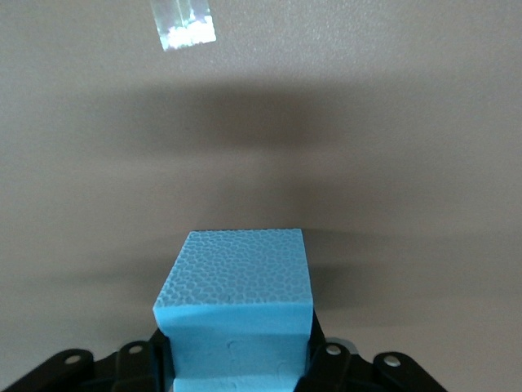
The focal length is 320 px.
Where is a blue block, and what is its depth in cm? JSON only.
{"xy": [234, 304], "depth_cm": 11.8}
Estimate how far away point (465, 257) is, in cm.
17.0
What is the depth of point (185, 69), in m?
0.14
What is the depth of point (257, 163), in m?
0.15
